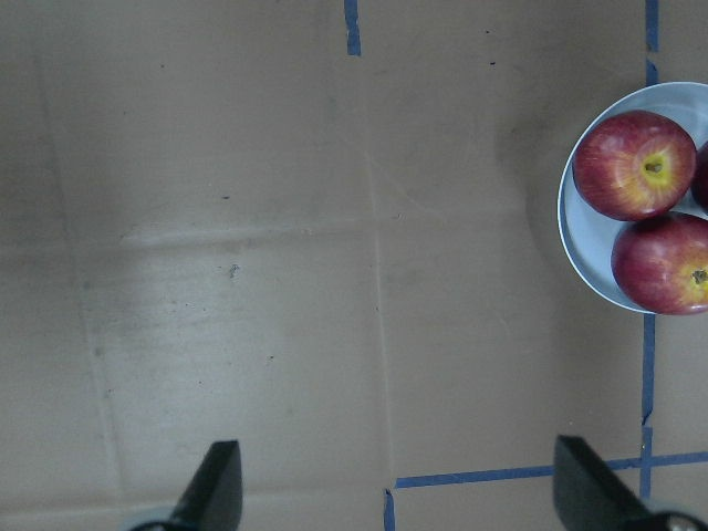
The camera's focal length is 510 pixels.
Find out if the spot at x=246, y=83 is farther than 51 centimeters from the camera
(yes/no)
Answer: no
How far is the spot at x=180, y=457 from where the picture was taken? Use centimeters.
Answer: 46.0 centimeters
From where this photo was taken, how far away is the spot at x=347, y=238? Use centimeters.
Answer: 42.9 centimeters
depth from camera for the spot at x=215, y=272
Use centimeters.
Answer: 43.2 centimeters
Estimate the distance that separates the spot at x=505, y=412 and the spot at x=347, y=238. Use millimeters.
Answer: 209 millimeters
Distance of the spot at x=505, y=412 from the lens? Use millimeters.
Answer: 457 millimeters
